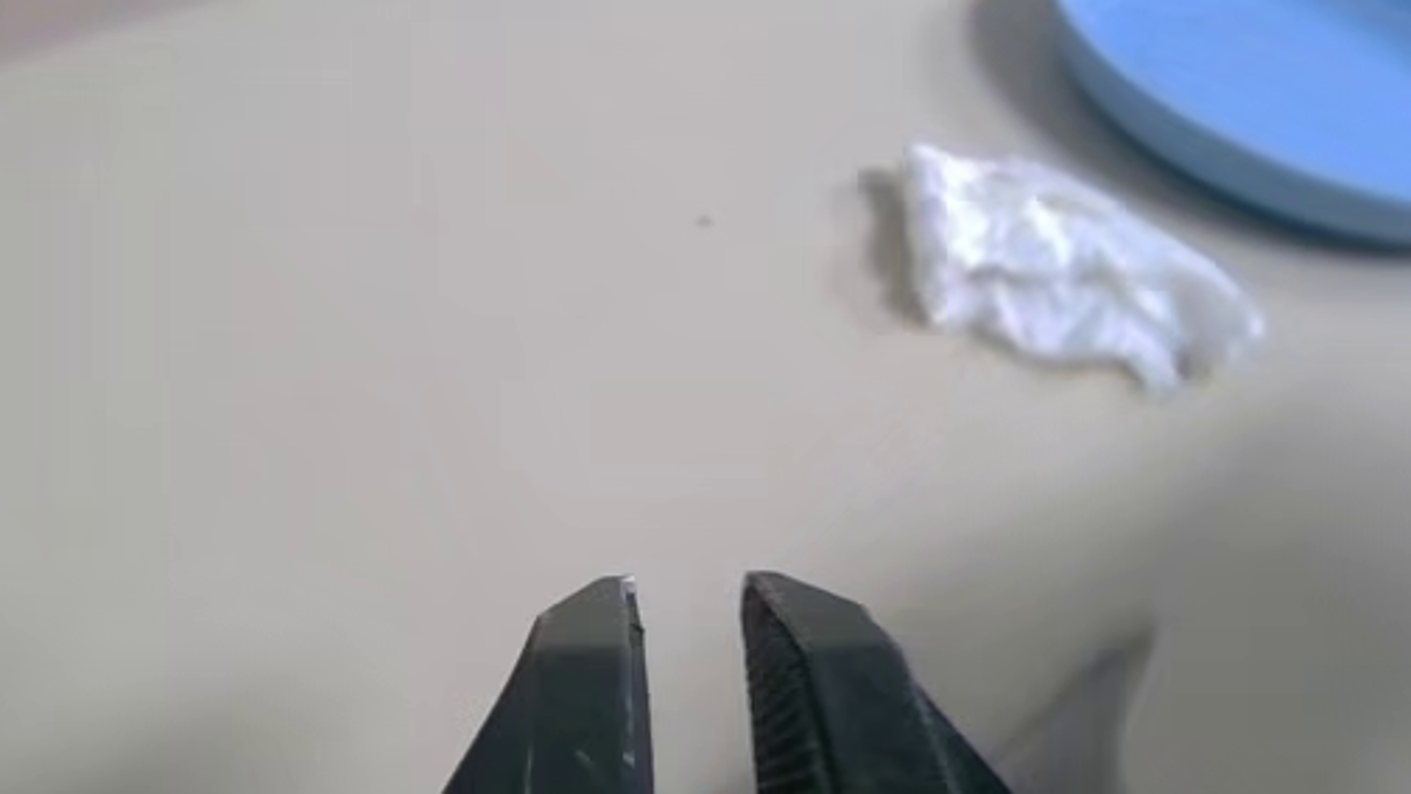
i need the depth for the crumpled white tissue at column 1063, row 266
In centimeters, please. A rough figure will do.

29 cm

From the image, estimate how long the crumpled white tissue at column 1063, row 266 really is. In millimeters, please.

100 mm

